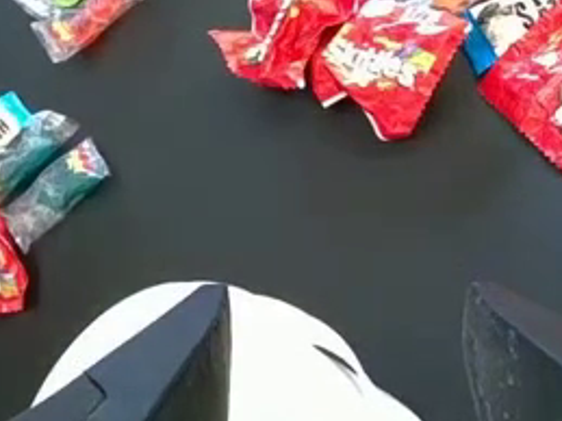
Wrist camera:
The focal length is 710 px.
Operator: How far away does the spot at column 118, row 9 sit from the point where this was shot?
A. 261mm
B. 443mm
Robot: B.
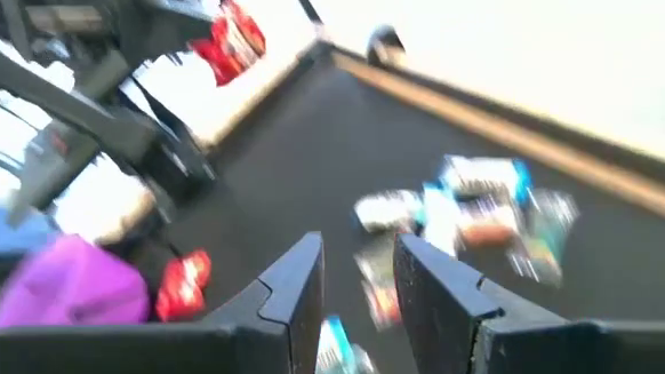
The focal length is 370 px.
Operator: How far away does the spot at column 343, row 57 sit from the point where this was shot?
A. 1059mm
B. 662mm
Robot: B.
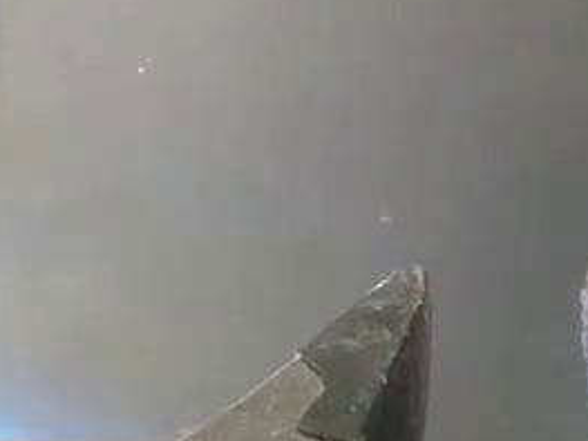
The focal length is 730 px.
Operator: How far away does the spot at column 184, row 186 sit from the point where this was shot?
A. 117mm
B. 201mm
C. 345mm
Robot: C.
